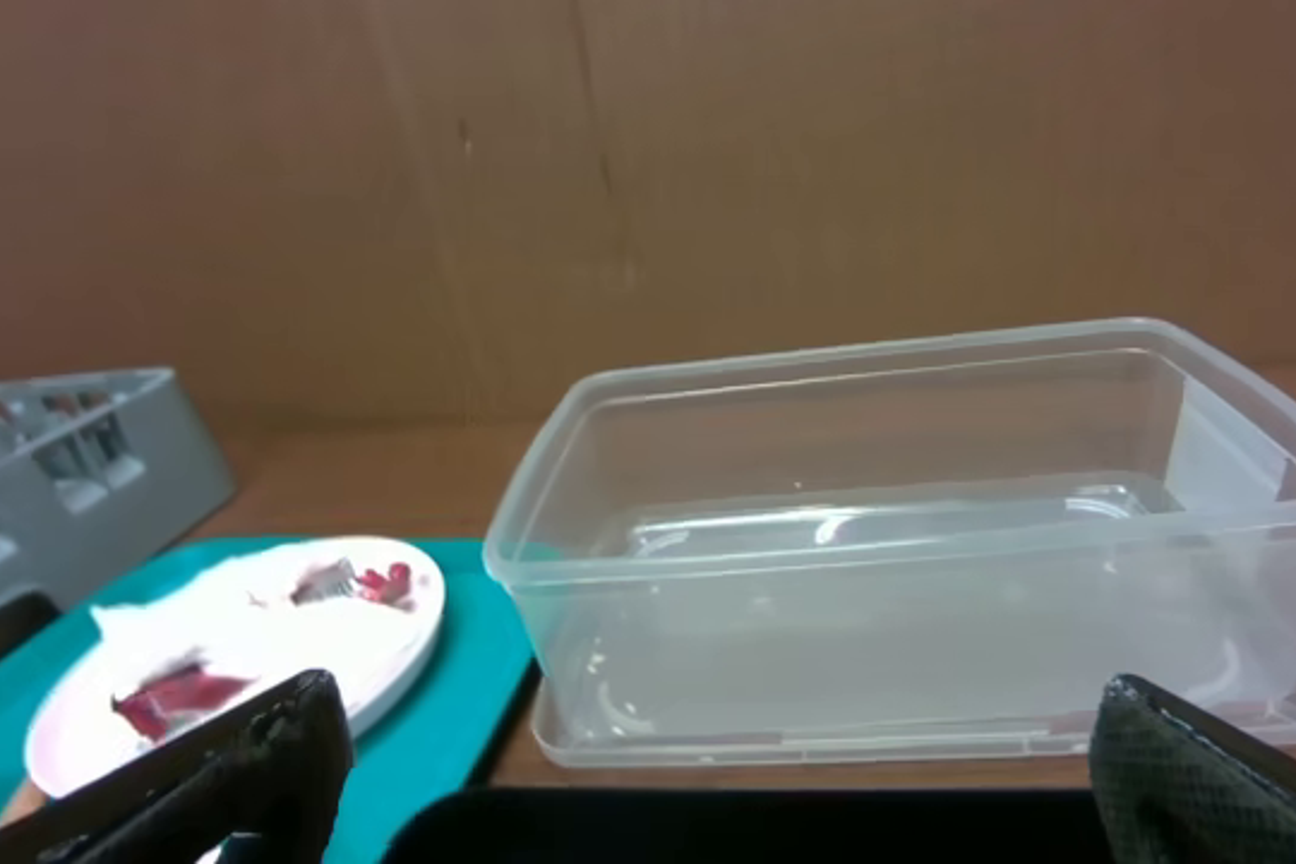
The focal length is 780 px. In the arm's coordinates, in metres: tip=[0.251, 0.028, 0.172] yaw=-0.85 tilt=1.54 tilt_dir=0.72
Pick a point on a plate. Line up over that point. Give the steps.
Plate: pixel (85, 742)
Going straight down, the gripper lands: below the picture
Offset right in the picture ≈ -0.318 m
Offset up in the picture ≈ 0.185 m
Picture right, in the arm's axes = (cos(yaw), sin(yaw)) = (cos(-0.85), sin(-0.85)) = (0.660, -0.751)
Picture up, in the arm's axes = (-sin(yaw), cos(yaw)) = (0.751, 0.660)
Move = offset right × picture right + offset up × picture up = -0.318 × (0.660, -0.751) + 0.185 × (0.751, 0.660) = (-0.071, 0.361) m
Goal = tip + move = (0.251, 0.028) + (-0.071, 0.361) = (0.180, 0.389) m
Length of the move = √((-0.071)² + 0.361²) = 0.368 m
Lined up to begin with (within 0.02 m)? 0.368 ≥ 0.02, so no
